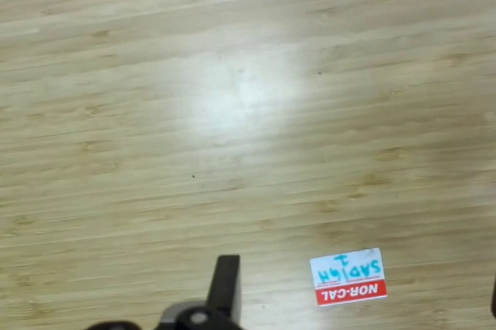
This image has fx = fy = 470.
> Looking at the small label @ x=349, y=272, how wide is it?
5.1 cm
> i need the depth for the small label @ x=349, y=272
33.9 cm
